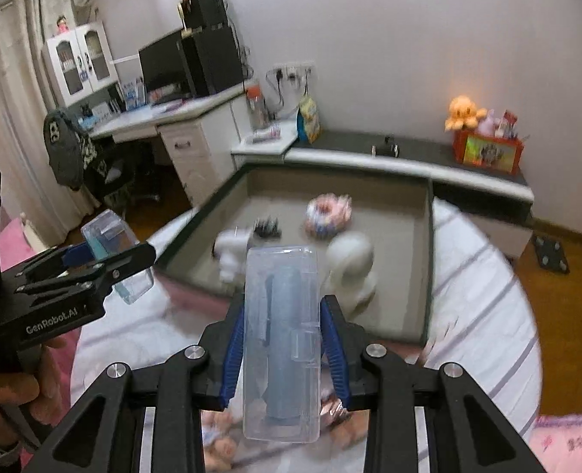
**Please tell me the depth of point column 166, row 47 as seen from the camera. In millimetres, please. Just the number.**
1213

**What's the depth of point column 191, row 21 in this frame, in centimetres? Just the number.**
93.0

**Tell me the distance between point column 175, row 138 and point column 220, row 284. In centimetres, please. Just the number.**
115.4

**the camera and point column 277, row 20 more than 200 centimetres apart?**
nope

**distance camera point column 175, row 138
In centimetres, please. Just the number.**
118.4

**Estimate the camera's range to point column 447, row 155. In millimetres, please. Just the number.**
1044

